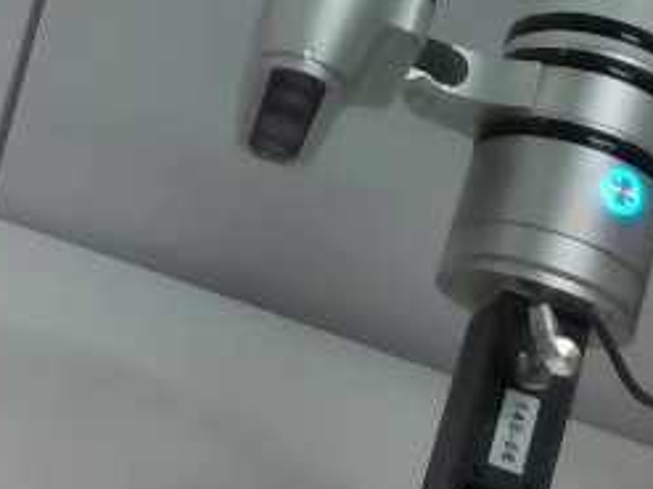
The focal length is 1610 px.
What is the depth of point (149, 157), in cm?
79.7
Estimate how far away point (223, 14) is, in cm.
77.5
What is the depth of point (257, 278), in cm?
80.3
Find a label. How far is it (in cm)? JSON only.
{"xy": [514, 429], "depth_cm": 40.4}
